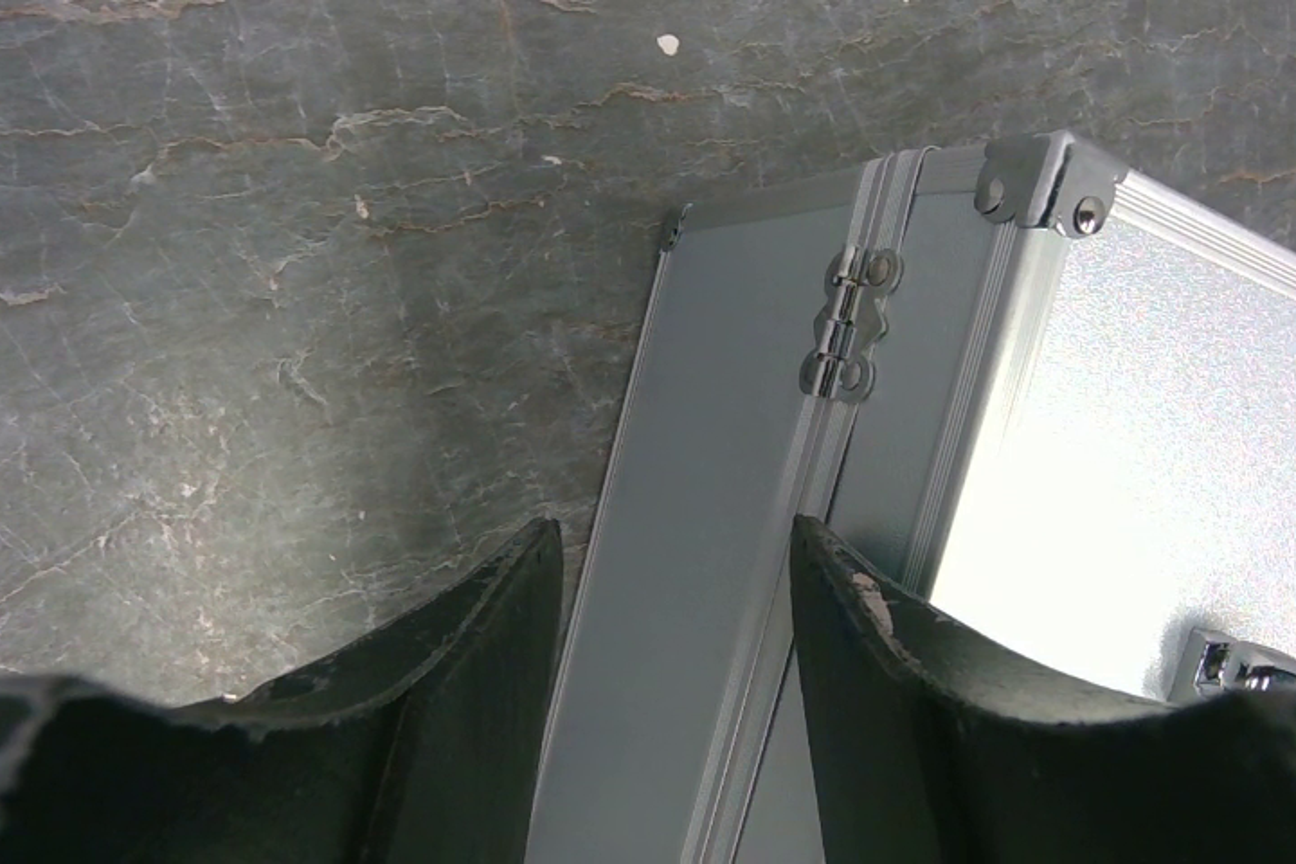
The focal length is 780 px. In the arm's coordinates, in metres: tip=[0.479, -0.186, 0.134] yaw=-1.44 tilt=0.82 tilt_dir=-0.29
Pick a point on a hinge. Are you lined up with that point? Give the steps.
Hinge: at (864, 270)
Spot straight below the gripper: (534, 441)
Gap right in the picture ≈ 0.041 m
Gap up in the picture ≈ 0.049 m
Picture right, in the arm's axes = (cos(yaw), sin(yaw)) = (cos(-1.44), sin(-1.44)) = (0.130, -0.991)
Picture up, in the arm's axes = (-sin(yaw), cos(yaw)) = (0.991, 0.130)
Move = gap right × picture right + gap up × picture up = 0.041 × (0.130, -0.991) + 0.049 × (0.991, 0.130) = (0.054, -0.034) m
Target = tip + move = (0.479, -0.186) + (0.054, -0.034) = (0.533, -0.220) m
Distance to move = √(0.054² + (-0.034)²) = 0.064 m
Lined up (within 0.02 m)? 0.064 ≥ 0.02, so no
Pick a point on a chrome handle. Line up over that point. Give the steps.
Chrome handle: at (1224, 665)
Spot straight below the gripper: (534, 441)
Gap right in the picture ≈ 0.100 m
Gap up in the picture ≈ -0.028 m
Picture right, in the arm's axes = (cos(yaw), sin(yaw)) = (cos(-1.44), sin(-1.44)) = (0.130, -0.991)
Picture up, in the arm's axes = (-sin(yaw), cos(yaw)) = (0.991, 0.130)
Move = gap right × picture right + gap up × picture up = 0.100 × (0.130, -0.991) + (-0.028) × (0.991, 0.130) = (-0.015, -0.103) m
Target = tip + move = (0.479, -0.186) + (-0.015, -0.103) = (0.464, -0.289) m
Distance to move = √((-0.015)² + (-0.103)²) = 0.104 m
Lined up already (within 0.02 m)? 0.104 ≥ 0.02, so no
